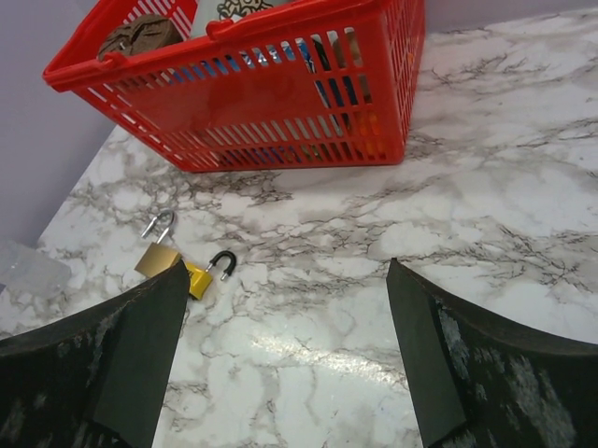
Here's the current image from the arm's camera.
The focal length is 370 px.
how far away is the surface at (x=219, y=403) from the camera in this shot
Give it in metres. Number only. 0.401
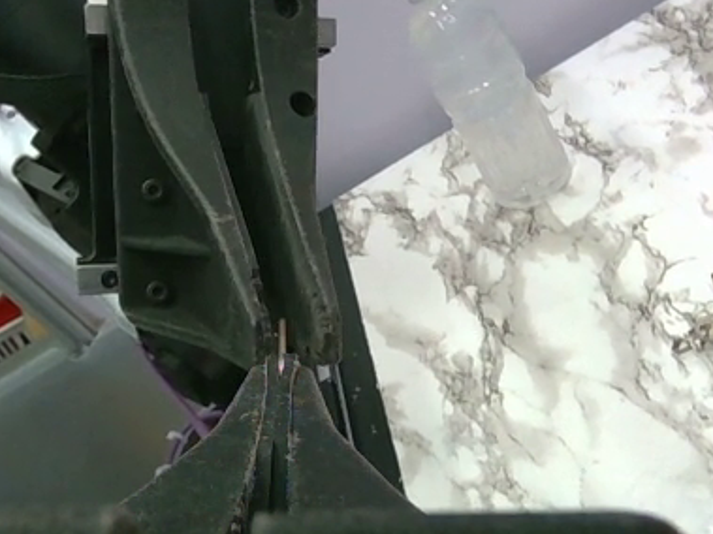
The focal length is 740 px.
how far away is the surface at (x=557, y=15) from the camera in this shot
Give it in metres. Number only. 0.724
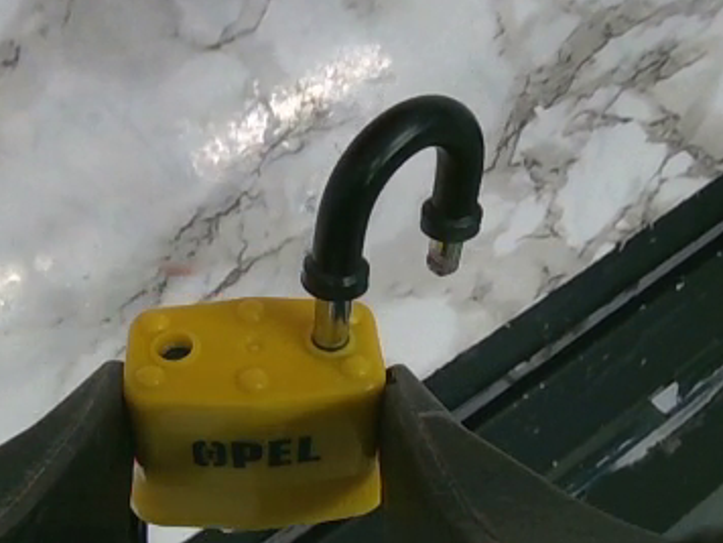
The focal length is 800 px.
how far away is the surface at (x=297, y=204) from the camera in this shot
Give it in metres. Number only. 0.265
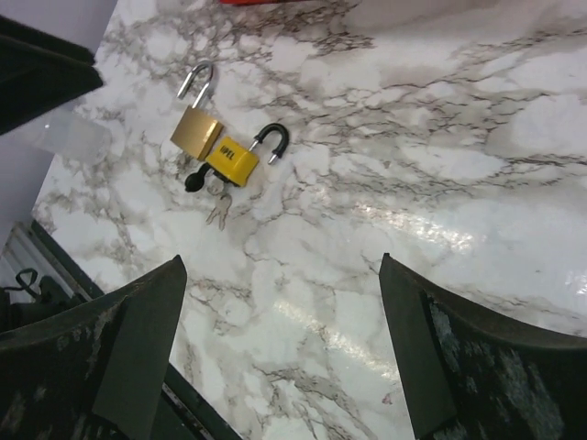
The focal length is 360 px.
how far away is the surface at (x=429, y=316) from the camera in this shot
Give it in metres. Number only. 0.095
